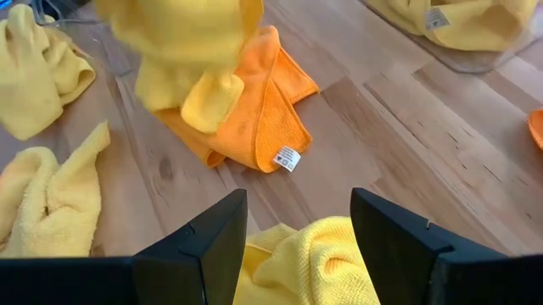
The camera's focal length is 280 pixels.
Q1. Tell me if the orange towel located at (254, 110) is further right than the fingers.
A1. no

